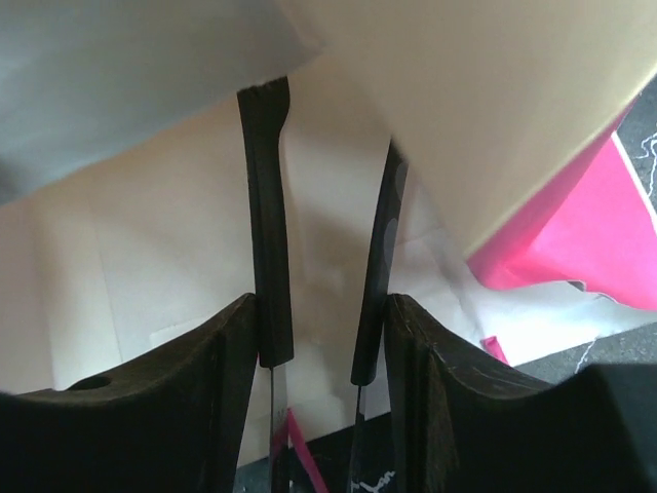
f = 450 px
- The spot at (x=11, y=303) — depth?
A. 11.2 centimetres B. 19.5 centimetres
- B.
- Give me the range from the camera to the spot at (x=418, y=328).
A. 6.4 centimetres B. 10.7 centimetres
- B.
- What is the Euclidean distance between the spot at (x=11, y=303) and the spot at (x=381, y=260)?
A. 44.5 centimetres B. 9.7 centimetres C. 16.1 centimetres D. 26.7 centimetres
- C.
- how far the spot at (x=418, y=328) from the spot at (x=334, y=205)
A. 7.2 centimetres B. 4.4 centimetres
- A.
